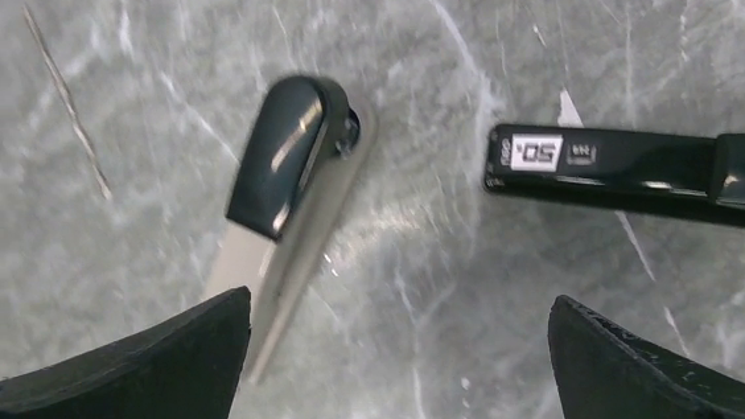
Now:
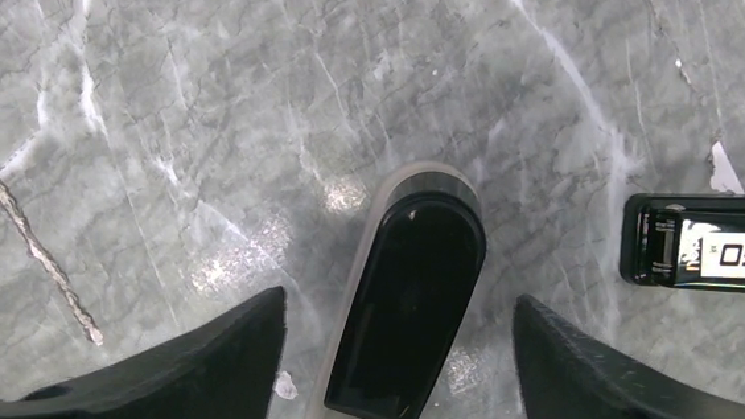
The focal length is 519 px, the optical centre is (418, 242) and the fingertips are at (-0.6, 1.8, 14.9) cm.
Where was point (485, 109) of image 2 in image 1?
[388, 53]
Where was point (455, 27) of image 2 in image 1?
out of view
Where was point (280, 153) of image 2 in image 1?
[243, 76]
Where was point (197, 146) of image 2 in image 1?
[189, 67]
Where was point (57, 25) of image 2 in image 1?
out of view
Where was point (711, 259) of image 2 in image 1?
[517, 157]
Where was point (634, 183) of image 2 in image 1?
[497, 116]
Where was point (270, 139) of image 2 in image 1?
[237, 66]
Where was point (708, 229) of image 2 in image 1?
[517, 135]
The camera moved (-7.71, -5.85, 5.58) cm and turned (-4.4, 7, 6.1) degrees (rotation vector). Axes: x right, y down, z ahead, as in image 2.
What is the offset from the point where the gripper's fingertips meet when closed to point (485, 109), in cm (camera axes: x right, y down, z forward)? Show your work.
Same point in image 1: (388, 53)
Lens distortion: small
Without the rotation = (388, 53) rotated by (4.4, -7, -6.1) degrees = (298, 11)
Parallax in x = 298 - 485 = -187 px
Pixels from centre = 298 - 418 = -120 px
Depth = (focal length * move right - pixels from centre * move ahead) / parallax = (519 * (-7.71) - (-120) * 5.58) / (-187) = (-4001.49 - (-669.6)) / (-187) = -3331.89 / (-187) = 17.8 cm
Right of the camera = (x - centre x) * depth / focal length = (485 - 418) * 17.8 / 519 = 2.3 cm
Down from the camera = (y - centre y) * depth / focal length = (109 - 242) * 17.8 / 519 = -4.6 cm
Offset = (right, down, depth) - fingertips = (2.3, -4.6, 17.8) - (-0.6, 1.8, 14.9) = (2.9, -6.4, 2.9) cm
Between the fingers? no
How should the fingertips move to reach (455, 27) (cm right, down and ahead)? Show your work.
Same point in image 1: out of view, so can't triangulate
Depth by eye ~ 17.4 cm
Right of the camera = (x - centre x) * depth / focal length = (455 - 418) * 17.4 / 519 = 1.2 cm
Down from the camera = (y - centre y) * depth / focal length = (27 - 242) * 17.4 / 519 = -7.2 cm
Offset = (right, down, depth) - fingertips = (1.2, -7.2, 17.4) - (-0.6, 1.8, 14.9) = (1.8, -9.0, 2.5) cm
Between the fingers? no
